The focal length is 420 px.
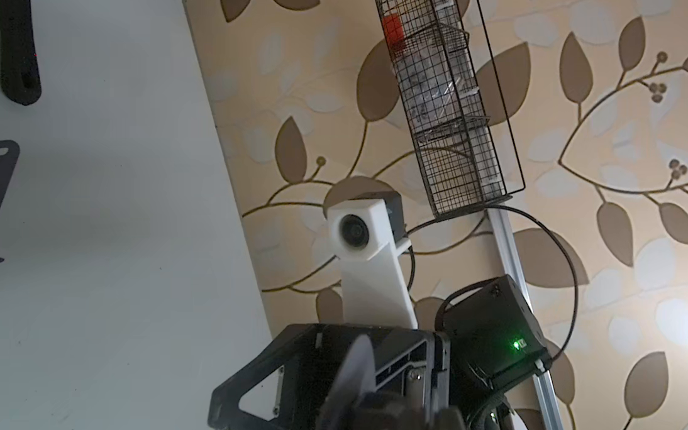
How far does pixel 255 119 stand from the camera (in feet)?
2.65

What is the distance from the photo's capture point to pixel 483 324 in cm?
31.9

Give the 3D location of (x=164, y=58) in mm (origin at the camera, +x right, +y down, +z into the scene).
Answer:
(-241, -207, 644)

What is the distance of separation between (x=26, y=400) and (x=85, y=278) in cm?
10.3

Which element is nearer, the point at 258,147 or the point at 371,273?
the point at 371,273

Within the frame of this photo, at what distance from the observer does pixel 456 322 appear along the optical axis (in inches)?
13.14

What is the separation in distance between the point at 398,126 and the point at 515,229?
0.874ft

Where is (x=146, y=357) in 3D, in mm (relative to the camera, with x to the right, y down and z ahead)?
(-194, 135, 491)

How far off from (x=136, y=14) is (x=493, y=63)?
1.716 ft

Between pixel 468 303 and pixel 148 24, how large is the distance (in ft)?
1.83

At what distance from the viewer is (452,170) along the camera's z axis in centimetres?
67.7

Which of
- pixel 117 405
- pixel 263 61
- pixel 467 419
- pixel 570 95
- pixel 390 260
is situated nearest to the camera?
pixel 390 260

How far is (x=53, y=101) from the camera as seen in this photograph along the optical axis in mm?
462

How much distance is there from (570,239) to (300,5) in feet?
2.02

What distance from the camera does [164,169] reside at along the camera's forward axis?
587mm

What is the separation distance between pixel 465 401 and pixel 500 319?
0.07 metres

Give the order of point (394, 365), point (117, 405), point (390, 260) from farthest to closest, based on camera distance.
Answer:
point (117, 405) > point (390, 260) > point (394, 365)

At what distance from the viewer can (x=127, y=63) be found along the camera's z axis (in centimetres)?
57.1

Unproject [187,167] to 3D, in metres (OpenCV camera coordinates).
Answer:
(-0.205, -0.063, 0.632)

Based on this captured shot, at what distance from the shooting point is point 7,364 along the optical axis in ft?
1.23

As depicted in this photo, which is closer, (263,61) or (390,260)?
(390,260)

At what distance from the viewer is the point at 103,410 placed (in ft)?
1.42

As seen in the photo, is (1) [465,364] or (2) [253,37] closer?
(1) [465,364]
